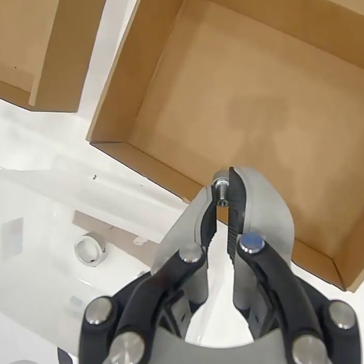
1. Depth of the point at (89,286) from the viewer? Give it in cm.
40.8 cm.
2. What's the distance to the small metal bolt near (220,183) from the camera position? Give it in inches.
4.9 in.
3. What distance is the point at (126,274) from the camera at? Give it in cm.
38.0 cm.
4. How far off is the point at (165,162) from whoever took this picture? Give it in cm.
32.7 cm.
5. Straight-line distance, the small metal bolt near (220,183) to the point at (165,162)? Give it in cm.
20.7 cm.
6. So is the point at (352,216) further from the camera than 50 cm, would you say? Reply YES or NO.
NO.
